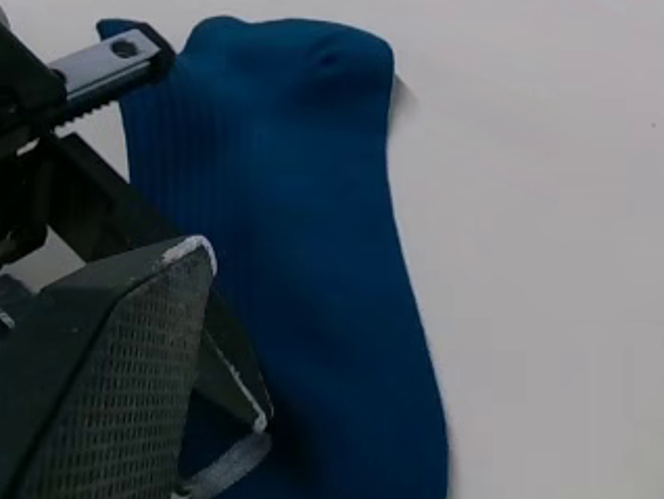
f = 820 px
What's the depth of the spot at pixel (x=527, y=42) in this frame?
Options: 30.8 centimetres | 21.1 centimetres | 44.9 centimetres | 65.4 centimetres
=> 30.8 centimetres
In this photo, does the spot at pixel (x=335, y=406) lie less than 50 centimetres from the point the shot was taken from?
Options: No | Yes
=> Yes
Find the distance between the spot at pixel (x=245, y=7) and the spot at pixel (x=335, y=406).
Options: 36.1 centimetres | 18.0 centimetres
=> 18.0 centimetres
